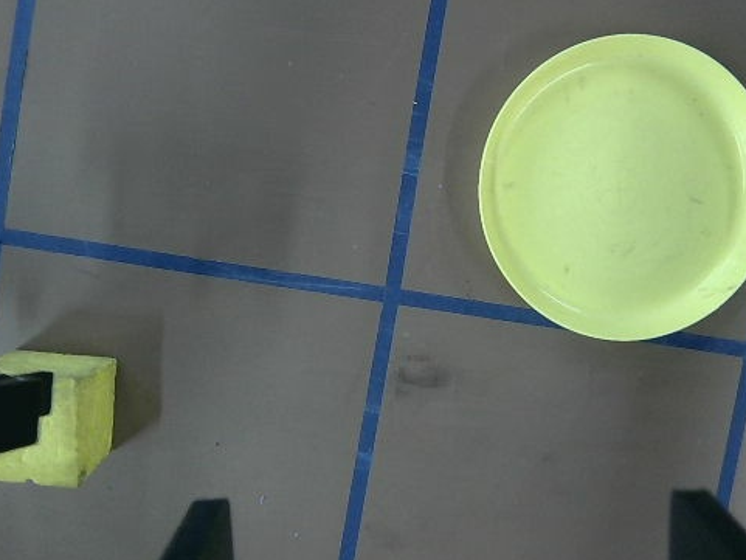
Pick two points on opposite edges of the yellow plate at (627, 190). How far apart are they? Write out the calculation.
True span ≈ 18.6 cm
Edge pixels: (628, 34), (628, 338)
Span in pixels = 338 − 34 = 304 px
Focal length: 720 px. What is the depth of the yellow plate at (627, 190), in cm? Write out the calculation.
Distance = focal length × true span ÷ span in pixels = 720 × 18.6 ÷ 304 = 44.1 cm
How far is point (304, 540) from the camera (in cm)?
45.9
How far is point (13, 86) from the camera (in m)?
0.43
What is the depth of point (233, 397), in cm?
44.9
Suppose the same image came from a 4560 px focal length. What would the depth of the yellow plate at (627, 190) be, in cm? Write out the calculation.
Distance = focal length × true span ÷ span in pixels = 4560 × 18.6 ÷ 304 = 279.0 cm
